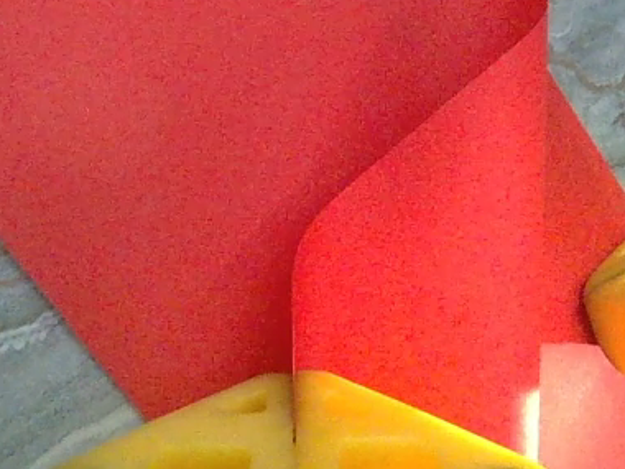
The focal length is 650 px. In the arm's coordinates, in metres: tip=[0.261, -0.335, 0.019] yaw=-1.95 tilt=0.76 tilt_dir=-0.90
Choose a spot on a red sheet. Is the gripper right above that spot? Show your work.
Red sheet: pixel (180, 13)
Going straight down, the gripper lands at: (282, 407)
Offset right in the image ≈ -0.018 m
Offset up in the image ≈ 0.058 m
Image right, in the arm's axes = (cos(yaw), sin(yaw)) = (cos(-1.95), sin(-1.95)) = (-0.370, -0.929)
Image up, in the arm's axes = (-sin(yaw), cos(yaw)) = (0.929, -0.370)
Move = offset right × image right + offset up × image up = -0.018 × (-0.370, -0.929) + 0.058 × (0.929, -0.370) = (0.061, -0.005) m
Target = tip + move = (0.261, -0.335) + (0.061, -0.005) = (0.322, -0.340) m
Distance to move = √(0.061² + (-0.005)²) = 0.061 m
Lined up (within 0.02 m)? 0.061 ≥ 0.02, so no
